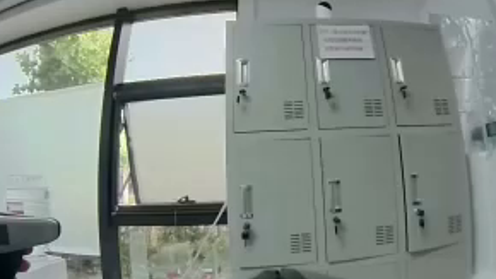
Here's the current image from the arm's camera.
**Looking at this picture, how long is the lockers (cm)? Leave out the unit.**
44.2

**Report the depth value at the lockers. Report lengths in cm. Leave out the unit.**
86.3

